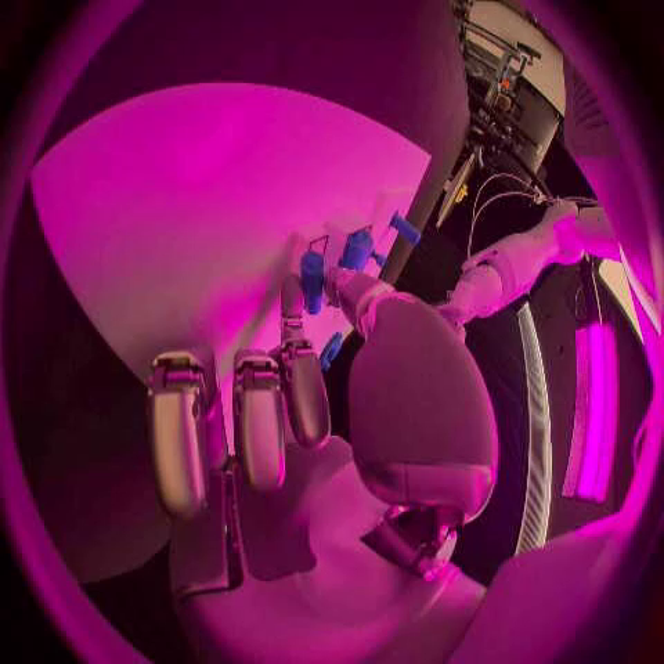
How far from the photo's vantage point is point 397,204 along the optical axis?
223 mm

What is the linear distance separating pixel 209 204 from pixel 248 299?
0.059m

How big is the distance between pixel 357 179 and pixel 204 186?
115 millimetres

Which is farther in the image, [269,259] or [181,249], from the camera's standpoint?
[269,259]

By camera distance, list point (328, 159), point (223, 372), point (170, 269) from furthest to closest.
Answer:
point (223, 372) > point (328, 159) > point (170, 269)

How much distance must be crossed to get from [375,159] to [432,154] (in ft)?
0.655

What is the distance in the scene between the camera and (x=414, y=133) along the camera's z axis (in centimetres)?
14.7

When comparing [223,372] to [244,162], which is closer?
[244,162]

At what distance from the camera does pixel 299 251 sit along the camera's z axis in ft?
0.394

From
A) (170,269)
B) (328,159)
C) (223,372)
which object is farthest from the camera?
(223,372)

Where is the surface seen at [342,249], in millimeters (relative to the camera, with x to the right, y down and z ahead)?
(12, -52, 141)

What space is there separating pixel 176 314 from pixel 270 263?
0.061 metres

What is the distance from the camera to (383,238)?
249 mm

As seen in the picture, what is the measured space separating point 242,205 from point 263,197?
0.47 inches

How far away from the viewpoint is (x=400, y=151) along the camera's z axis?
149 mm

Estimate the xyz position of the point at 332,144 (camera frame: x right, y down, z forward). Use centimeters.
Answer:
(0.4, -9.1, 9.1)

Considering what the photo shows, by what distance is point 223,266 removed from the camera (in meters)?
0.085

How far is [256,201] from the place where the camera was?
0.079 meters

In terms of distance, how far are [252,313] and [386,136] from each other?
0.527 ft

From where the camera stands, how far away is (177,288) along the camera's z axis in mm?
69

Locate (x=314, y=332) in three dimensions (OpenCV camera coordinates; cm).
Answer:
(-1.7, 0.1, 25.6)

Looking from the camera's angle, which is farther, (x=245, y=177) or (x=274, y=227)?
(x=274, y=227)

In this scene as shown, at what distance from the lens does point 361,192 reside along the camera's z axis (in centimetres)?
14.5
